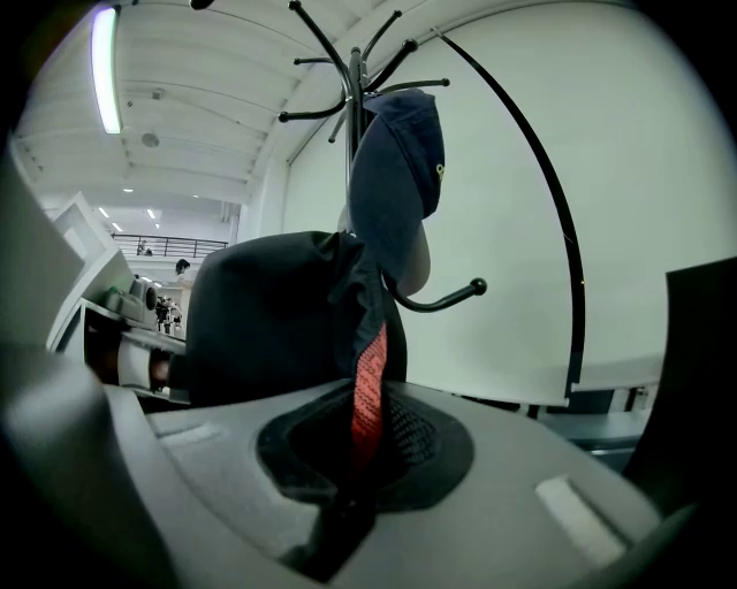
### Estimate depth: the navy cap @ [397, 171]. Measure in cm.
11.8

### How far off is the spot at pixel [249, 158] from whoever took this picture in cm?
166.6

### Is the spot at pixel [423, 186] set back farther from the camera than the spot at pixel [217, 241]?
No.

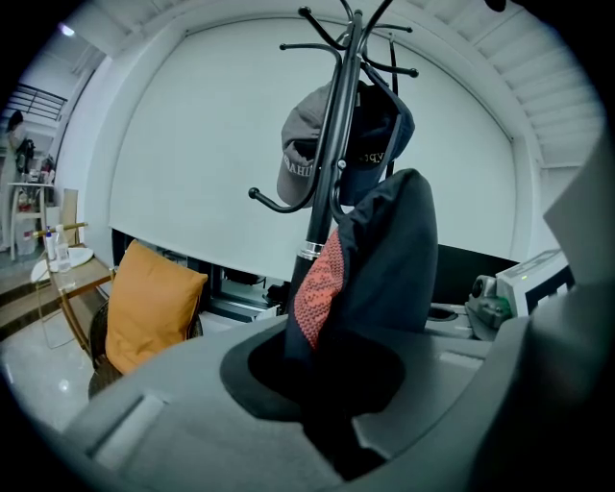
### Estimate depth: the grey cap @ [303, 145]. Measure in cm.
21.5

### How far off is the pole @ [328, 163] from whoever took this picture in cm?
17.8

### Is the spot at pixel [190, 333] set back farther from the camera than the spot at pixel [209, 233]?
No.

